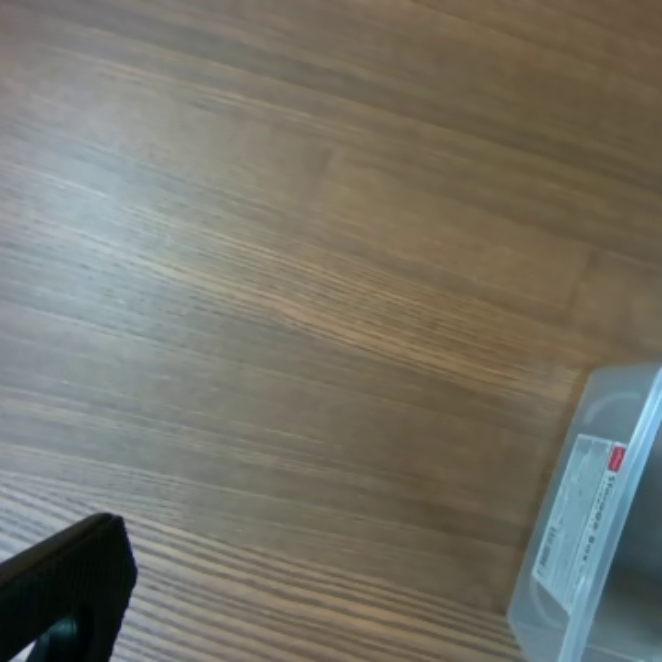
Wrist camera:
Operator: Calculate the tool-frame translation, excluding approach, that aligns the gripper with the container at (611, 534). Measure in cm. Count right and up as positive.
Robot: +8.2, -11.4
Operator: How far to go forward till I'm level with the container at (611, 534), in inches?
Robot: 4.6
